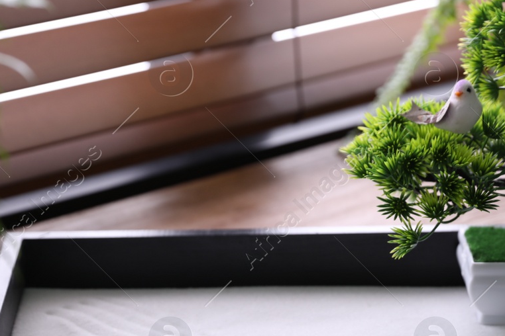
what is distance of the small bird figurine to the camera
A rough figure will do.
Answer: roughly 78 centimeters
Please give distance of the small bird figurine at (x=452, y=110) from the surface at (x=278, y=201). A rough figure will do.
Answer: roughly 33 centimeters
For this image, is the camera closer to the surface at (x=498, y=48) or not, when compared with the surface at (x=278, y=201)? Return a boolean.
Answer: true
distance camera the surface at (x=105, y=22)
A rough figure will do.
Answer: roughly 108 centimeters
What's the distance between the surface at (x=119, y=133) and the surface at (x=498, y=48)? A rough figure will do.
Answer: roughly 43 centimeters
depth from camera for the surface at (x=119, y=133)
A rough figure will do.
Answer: roughly 113 centimeters
